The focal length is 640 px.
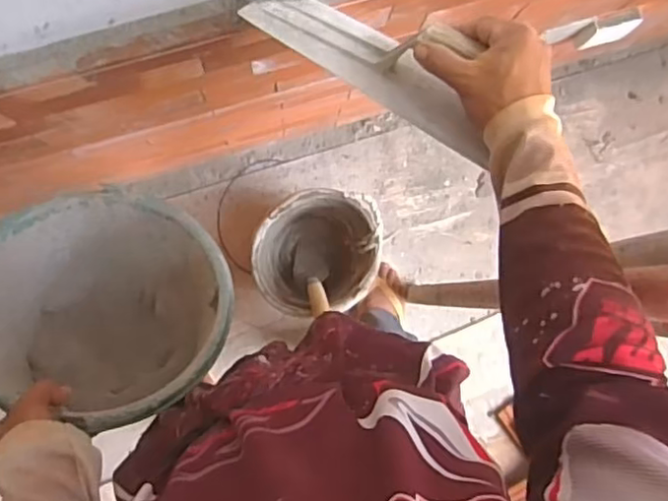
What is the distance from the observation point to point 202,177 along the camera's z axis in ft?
4.627

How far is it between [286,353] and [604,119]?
113.3 centimetres

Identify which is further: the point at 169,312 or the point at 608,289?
the point at 169,312

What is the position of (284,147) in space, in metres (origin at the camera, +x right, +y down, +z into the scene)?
(-0.110, -0.228, 1.402)

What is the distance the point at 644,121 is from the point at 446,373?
1139 mm

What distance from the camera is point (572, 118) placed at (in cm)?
144.8

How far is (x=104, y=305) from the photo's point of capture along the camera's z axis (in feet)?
2.571

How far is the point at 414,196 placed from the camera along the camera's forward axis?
1.424 m

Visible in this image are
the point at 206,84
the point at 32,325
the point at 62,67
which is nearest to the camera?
the point at 62,67

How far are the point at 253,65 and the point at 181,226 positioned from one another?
25.6cm

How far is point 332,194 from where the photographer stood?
4.049 feet

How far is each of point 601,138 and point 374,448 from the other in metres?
1.305

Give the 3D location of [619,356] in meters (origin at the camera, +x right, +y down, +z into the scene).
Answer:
(0.186, 0.070, 0.420)

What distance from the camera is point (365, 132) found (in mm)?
1410

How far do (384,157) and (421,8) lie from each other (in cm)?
65.6

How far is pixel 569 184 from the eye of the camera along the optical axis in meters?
0.487

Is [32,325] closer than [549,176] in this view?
No

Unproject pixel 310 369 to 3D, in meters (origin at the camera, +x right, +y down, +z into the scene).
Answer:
(-0.020, 0.104, 0.553)

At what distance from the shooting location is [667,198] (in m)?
1.475

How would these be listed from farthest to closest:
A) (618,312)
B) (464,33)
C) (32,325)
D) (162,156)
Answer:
(162,156)
(32,325)
(464,33)
(618,312)

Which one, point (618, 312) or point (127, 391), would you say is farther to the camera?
point (127, 391)

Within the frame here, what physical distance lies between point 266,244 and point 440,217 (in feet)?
1.323

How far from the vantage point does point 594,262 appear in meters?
0.473
